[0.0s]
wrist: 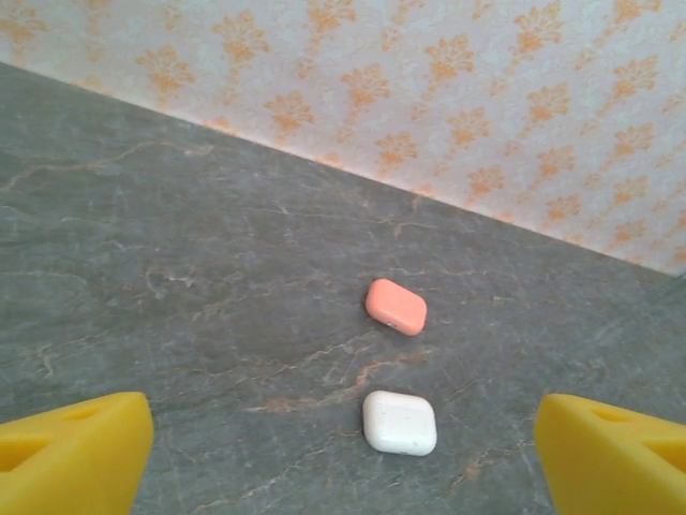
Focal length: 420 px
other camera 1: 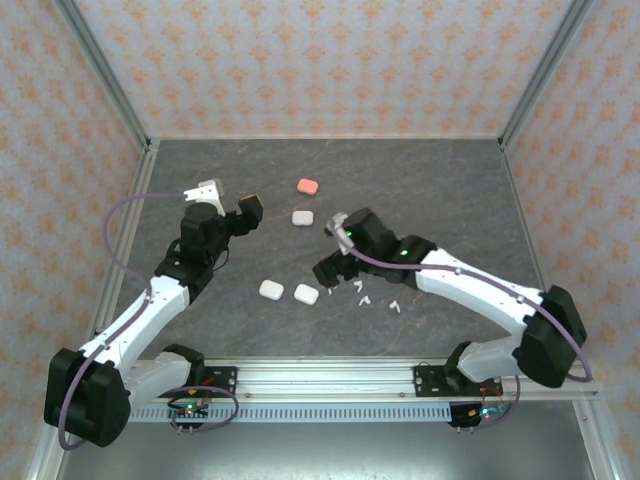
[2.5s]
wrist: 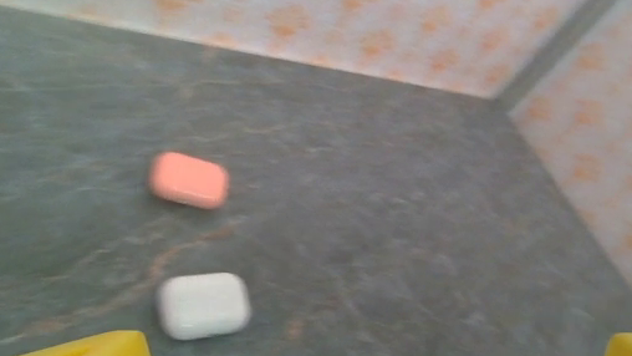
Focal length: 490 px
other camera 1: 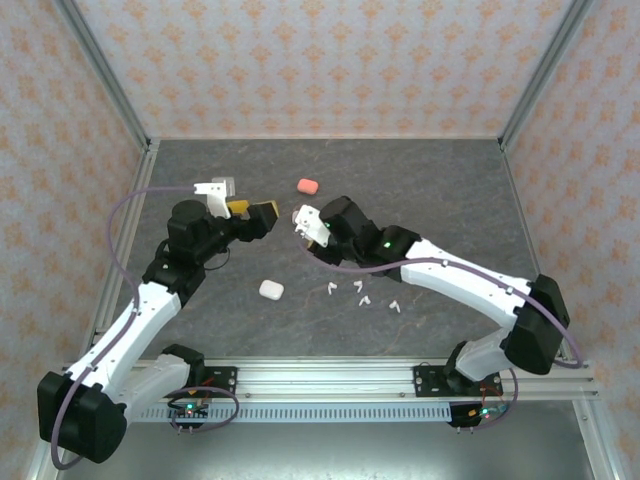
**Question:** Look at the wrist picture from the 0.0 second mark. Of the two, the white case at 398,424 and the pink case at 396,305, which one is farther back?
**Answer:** Comparing how far the white case at 398,424 and the pink case at 396,305 are from the camera, the farther is the pink case.

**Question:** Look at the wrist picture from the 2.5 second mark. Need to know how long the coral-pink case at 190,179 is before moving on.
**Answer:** At full length, the coral-pink case at 190,179 measures close to 6.3 cm.

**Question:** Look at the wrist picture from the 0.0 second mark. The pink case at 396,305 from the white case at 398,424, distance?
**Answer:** distance from the pink case at 396,305 to the white case at 398,424 is roughly 11.0 cm

